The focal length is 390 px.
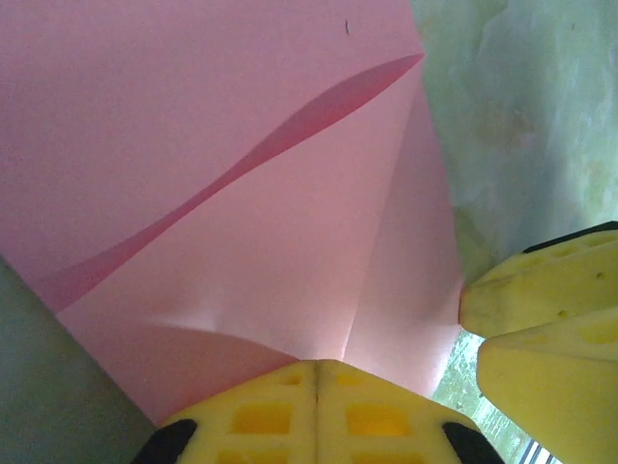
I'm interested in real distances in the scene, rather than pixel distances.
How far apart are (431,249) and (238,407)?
7.8cm

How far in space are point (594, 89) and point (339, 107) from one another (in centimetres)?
19.7

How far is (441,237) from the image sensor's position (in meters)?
0.127

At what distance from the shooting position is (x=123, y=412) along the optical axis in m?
0.067

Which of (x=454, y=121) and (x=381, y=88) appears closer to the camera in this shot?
(x=381, y=88)

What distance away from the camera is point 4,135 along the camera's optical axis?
0.169 feet

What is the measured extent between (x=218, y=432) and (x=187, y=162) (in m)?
0.044

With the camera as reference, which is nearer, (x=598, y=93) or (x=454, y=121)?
(x=454, y=121)

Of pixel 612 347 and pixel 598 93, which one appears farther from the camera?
pixel 598 93

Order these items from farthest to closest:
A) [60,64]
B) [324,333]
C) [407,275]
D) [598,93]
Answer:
[598,93] > [407,275] > [324,333] > [60,64]

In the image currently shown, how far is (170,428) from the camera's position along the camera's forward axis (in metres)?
0.062

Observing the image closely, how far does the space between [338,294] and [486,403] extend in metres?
0.119

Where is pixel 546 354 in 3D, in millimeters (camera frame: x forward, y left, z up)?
(86, -53, -27)

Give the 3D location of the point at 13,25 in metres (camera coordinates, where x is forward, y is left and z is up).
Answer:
(0.051, 0.038, 0.026)

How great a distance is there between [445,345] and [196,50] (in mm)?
122

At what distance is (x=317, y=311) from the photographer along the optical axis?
0.308 feet

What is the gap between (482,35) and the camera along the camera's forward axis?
0.126 meters

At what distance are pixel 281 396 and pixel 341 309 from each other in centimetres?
3.2

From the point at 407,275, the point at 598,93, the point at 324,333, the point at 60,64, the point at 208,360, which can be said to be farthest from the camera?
the point at 598,93

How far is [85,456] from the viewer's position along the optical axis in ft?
0.209

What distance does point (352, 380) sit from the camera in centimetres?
8.0

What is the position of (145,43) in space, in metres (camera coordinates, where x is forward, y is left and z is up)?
(0.061, 0.025, 0.029)

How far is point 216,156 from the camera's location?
7.2 centimetres
